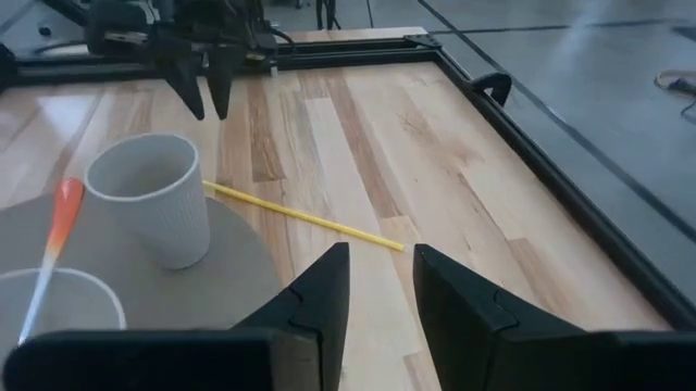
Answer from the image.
Q: Where along the depth axis is point (612, 179), counting from the camera?
[A] 110.7 cm [B] 500.8 cm [C] 302.8 cm [D] 183.1 cm
A: [D] 183.1 cm
Q: What depth does the camera see the mat @ (241, 284) at?
[A] 45.6 cm [B] 32.3 cm
A: [B] 32.3 cm
Q: What distance separates point (385, 190) from the camera?
[A] 70.1 cm [B] 192.7 cm [C] 116.2 cm [D] 42.3 cm
A: [D] 42.3 cm
Q: How far away from the viewer does the cup @ (153, 196) sit?
[A] 5.3 cm [B] 11.6 cm [C] 25.4 cm
A: [C] 25.4 cm
Q: How far does point (123, 143) lie from the point of view of this shot?
[A] 17.5 cm [B] 29.5 cm
A: [B] 29.5 cm
